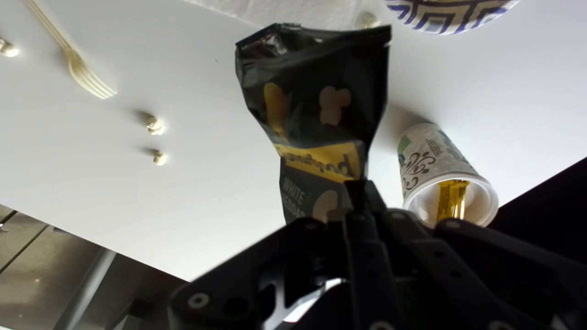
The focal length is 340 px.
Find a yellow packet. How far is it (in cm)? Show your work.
Pixel: (452, 200)
Edges: (438, 200), (464, 202)
Span in pixels = √((464 - 438)² + (202 - 200)²) = 26 px
Actual span ≈ 2.4 cm
Depth = focal length · actual span / span in pixels = 340 · 2.4 / 26 = 31.4 cm
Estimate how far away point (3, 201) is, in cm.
53.6
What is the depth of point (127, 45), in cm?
36.5
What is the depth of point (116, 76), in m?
0.389
